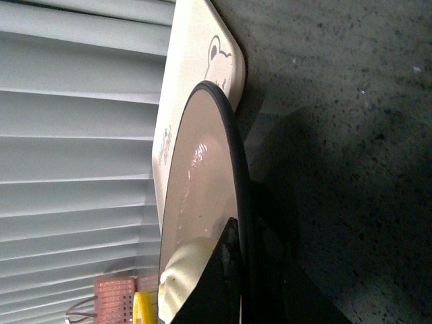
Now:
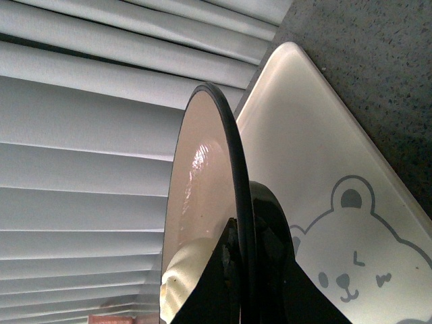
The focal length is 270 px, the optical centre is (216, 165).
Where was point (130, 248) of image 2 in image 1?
[118, 199]
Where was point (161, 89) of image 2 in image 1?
[111, 26]
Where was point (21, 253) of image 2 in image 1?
[22, 209]
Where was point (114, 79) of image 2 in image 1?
[73, 20]
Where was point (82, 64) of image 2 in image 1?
[46, 9]
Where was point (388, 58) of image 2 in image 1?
out of view
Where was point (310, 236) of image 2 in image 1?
hidden
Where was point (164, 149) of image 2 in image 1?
[125, 84]
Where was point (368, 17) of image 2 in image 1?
out of view
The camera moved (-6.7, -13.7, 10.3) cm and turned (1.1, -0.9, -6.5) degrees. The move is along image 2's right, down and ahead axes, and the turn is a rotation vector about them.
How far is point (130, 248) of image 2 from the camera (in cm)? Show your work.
Match in image 1: (118, 199)
Lens distortion: small
Without the rotation = (118, 199) rotated by (-1.1, 0.9, 6.5) degrees = (119, 193)
Disparity in y = 193 - 248 = -55 px
Pixels from centre = 193 - 165 = 28 px
Depth = (focal length * move down - pixels from centre * move ahead) / disparity = (270 * (-13.7) - 28 * 10.3) / (-55) = (-3699 - 288.4) / (-55) = -3987.4 / (-55) = 72.5 cm
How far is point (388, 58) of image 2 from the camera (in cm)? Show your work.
Match in image 1: out of view, so can't triangulate
Estimated depth ≈ 16.3 cm
